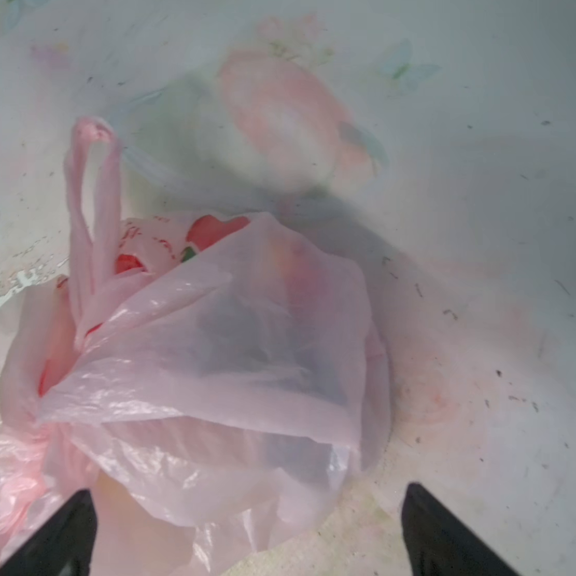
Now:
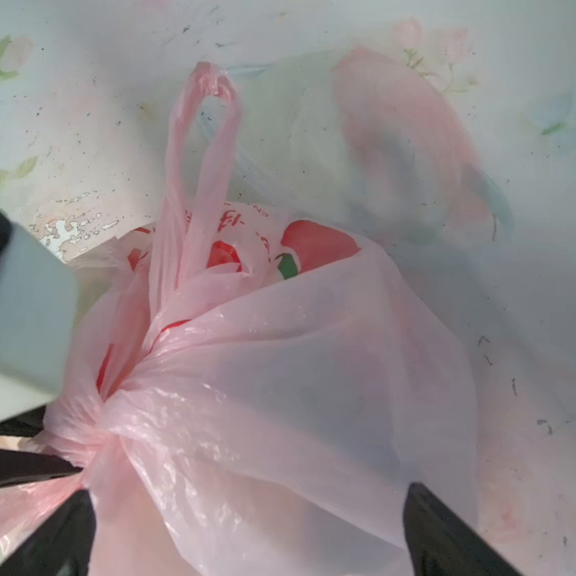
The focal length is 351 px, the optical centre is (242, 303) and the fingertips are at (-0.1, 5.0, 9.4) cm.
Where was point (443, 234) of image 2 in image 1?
[334, 183]
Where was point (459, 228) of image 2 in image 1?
[346, 175]
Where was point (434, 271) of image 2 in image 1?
[333, 217]
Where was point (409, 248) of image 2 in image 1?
[310, 204]
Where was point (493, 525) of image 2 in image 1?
[428, 409]
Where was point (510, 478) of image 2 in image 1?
[433, 366]
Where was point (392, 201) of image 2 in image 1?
[288, 169]
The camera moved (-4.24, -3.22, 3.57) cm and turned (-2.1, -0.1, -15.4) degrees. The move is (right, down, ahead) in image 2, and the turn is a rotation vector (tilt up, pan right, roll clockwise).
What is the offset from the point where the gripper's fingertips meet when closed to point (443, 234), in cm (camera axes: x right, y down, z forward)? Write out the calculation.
Same point in image 1: (334, 183)
Lens distortion: small
Corrected for the turn = (334, 183) rotated by (2.1, 0.1, 15.4) degrees = (366, 198)
Disparity in x = 366 - 443 = -77 px
Pixels from centre = 366 - 242 = 124 px
Depth = (focal length · move right - pixels from centre · move ahead) / disparity = (351 · (-4.24) - 124 · 3.57) / (-77) = (-1488.24 - 442.68) / (-77) = -1930.92 / (-77) = 25.1 cm
Right of the camera ≈ 14.4 cm
Down from the camera ≈ -4.7 cm
Offset = (right, down, depth) - fingertips = (14.4, -4.7, 25.1) - (-0.1, 5.0, 9.4) = (14.5, -9.7, 15.7) cm
Between the fingers? no
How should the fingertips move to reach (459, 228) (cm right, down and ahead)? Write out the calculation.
Same point in image 1: (346, 175)
Lens distortion: small
Corrected for the turn = (346, 175) rotated by (2.1, 0.1, 15.4) degrees = (380, 193)
Disparity in x = 380 - 459 = -79 px
Pixels from centre = 380 - 242 = 138 px
Depth = (focal length · move right - pixels from centre · move ahead) / disparity = (351 · (-4.24) - 138 · 3.57) / (-79) = (-1488.24 - 492.66) / (-79) = -1980.9 / (-79) = 25.1 cm
Right of the camera ≈ 15.5 cm
Down from the camera ≈ -5.0 cm
Offset = (right, down, depth) - fingertips = (15.5, -5.0, 25.1) - (-0.1, 5.0, 9.4) = (15.6, -10.0, 15.7) cm
Between the fingers? no
